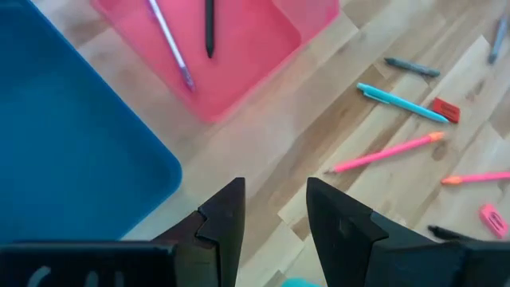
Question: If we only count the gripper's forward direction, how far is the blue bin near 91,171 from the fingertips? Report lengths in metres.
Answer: 0.128 metres

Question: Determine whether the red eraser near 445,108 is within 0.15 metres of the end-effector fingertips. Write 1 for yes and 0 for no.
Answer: 0

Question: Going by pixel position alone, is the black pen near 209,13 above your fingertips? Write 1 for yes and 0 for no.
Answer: 1

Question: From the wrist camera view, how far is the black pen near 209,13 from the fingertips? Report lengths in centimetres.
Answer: 25.6 centimetres

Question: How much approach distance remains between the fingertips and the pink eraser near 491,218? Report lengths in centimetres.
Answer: 20.3 centimetres

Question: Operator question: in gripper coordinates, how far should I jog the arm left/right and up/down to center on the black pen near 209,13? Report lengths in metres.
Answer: Left 0.064 metres, then up 0.097 metres

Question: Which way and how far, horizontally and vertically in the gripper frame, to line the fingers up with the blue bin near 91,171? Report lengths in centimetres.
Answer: Left 17.1 centimetres, then down 5.3 centimetres

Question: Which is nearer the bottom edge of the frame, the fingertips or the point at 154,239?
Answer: The point at 154,239

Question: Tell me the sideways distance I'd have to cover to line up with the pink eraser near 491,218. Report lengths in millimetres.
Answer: Right 313 millimetres

